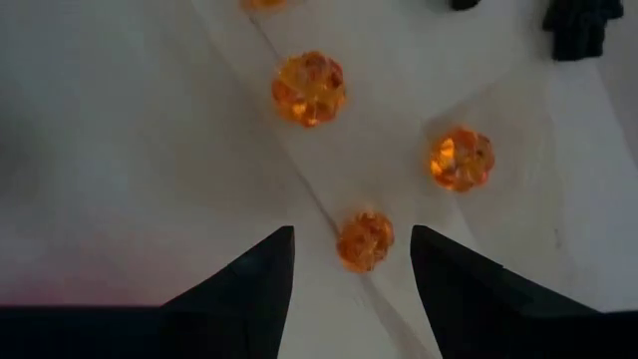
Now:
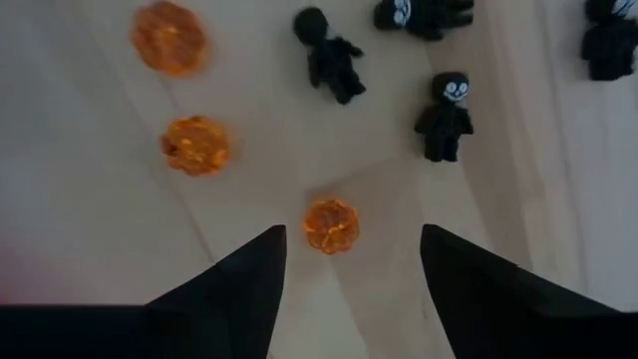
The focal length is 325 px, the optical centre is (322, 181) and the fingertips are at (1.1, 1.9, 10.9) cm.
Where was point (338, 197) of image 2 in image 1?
[462, 125]
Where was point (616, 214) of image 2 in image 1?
out of view
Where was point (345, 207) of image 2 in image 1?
[472, 134]
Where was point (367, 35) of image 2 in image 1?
out of view
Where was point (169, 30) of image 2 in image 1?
out of view
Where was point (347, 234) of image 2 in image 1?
[479, 167]
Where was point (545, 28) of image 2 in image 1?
out of view
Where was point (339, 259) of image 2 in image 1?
[467, 197]
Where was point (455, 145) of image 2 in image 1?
[600, 34]
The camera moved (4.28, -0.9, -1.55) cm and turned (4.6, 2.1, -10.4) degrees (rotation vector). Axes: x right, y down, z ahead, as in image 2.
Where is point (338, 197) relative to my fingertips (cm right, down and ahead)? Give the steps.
In image 1: (462, 125)
Lens distortion: small
With the camera's turn undone = (462, 125) rotated by (-4.6, -2.1, 10.4) degrees = (452, 176)
Shift in x = 452 - 338 = 114 px
Pixels from centre = 452 - 322 = 130 px
Depth = (focal length * move right - pixels from centre * move ahead) / shift = (325 * 4.28 - 130 * (-1.55)) / 114 = (1391 - (-201.5)) / 114 = 1592.5 / 114 = 14.0 cm
Right of the camera = (x - centre x) * depth / focal length = (338 - 322) * 14.0 / 325 = 0.7 cm
Down from the camera = (y - centre y) * depth / focal length = (197 - 181) * 14.0 / 325 = 0.7 cm
From the fingertips = (right, down, depth) - fingertips = (0.7, 0.7, 14.0) - (1.1, 1.9, 10.9) = (-0.4, -1.2, 3.1) cm
Between the fingers? no
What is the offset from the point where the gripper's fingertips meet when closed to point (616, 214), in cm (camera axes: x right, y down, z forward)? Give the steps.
In image 1: out of view, so can't triangulate
Depth by eye ≈ 16.0 cm
Right of the camera ≈ 14.7 cm
Down from the camera ≈ 1.7 cm
From the fingertips = (right, down, depth) - fingertips = (14.7, 1.7, 16.0) - (1.1, 1.9, 10.9) = (13.6, -0.2, 5.1) cm
Between the fingers? no
